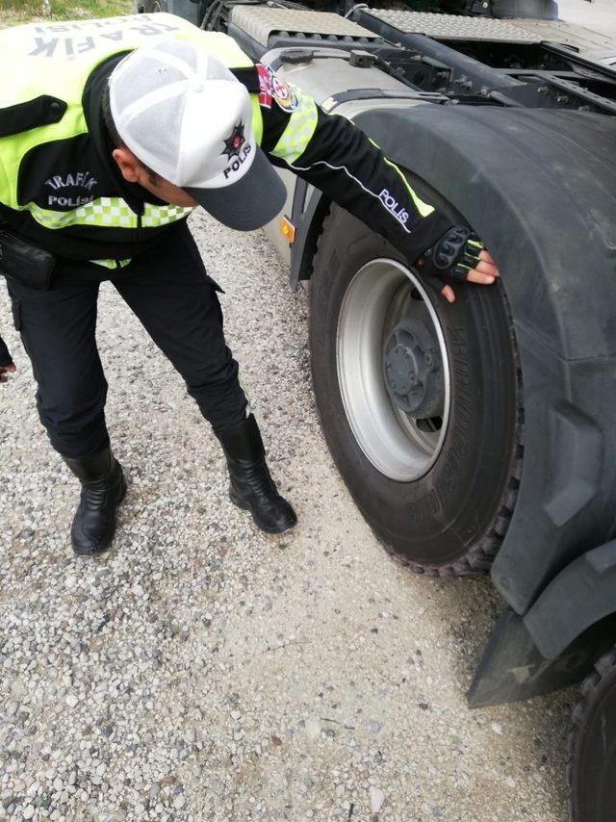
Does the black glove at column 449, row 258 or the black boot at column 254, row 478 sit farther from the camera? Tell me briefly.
The black boot.
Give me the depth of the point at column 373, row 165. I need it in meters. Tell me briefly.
1.58 m, roughly.
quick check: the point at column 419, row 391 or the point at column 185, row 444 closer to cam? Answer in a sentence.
The point at column 419, row 391 is in front.
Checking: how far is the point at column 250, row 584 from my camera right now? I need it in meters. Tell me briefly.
About 2.03 m.
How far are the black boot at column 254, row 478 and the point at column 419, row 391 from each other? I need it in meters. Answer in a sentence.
The distance is about 0.53 m.
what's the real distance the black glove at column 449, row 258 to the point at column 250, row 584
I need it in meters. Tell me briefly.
About 0.92 m apart.
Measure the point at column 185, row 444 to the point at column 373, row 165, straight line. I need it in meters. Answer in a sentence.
I'd say 1.08 m.
